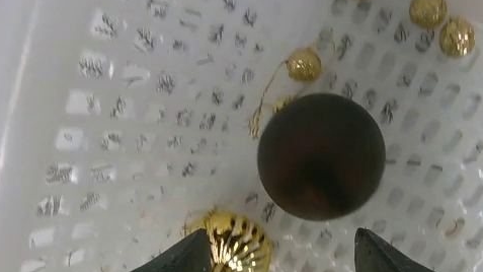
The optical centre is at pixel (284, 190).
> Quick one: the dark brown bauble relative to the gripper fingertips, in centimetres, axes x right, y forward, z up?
1.5, -0.7, 3.3
